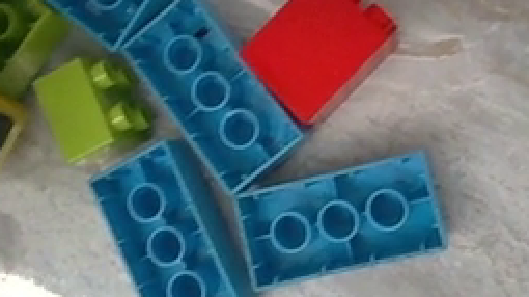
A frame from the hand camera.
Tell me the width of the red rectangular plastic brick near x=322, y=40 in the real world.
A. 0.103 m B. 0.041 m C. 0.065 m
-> B
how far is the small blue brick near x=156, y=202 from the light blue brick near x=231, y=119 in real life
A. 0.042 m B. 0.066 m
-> A
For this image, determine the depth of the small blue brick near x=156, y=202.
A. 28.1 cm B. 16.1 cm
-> A
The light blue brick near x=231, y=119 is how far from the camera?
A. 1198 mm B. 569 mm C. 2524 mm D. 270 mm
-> D
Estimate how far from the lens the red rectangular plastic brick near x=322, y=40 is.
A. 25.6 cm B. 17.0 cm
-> A
